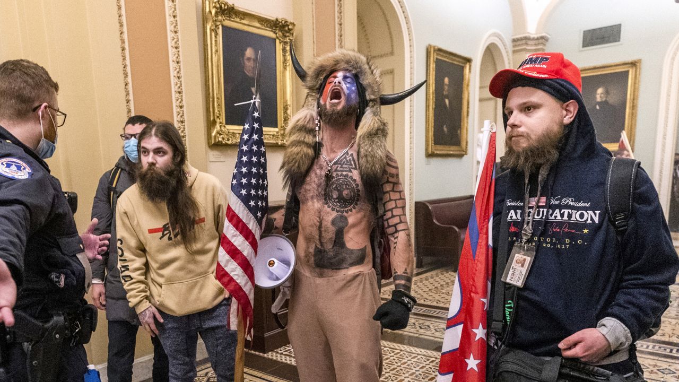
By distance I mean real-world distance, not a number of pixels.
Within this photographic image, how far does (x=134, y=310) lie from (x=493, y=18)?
9.52 metres

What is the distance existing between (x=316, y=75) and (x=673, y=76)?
1024cm

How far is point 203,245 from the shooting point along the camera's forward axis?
2434mm

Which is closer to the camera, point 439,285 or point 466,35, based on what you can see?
point 439,285

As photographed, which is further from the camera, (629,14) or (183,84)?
(629,14)

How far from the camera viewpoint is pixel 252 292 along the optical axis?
215 centimetres

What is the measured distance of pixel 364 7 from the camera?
7.07 metres

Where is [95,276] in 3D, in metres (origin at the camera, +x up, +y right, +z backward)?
(-0.56, -1.59, -2.67)

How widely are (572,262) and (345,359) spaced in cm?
104

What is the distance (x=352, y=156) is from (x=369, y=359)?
3.18ft

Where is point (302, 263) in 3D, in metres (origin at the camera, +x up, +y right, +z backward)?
(-0.37, -0.19, -2.08)

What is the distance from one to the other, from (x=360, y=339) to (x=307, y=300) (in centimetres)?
32

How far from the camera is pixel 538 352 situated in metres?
1.49

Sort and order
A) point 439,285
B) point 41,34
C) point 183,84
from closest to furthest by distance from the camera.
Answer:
point 41,34 → point 183,84 → point 439,285

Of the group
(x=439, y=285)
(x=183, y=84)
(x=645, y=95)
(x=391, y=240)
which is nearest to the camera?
(x=391, y=240)

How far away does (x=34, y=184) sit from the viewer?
4.81ft

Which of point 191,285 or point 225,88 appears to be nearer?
point 191,285

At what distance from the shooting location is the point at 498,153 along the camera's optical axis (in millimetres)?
7863

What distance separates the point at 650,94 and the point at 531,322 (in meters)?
10.3

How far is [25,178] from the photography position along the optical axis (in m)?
1.44

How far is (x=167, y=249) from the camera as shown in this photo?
235 centimetres

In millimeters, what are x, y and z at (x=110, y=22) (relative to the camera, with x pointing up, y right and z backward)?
(1329, -1806, -3232)

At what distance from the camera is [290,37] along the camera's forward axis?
479 cm
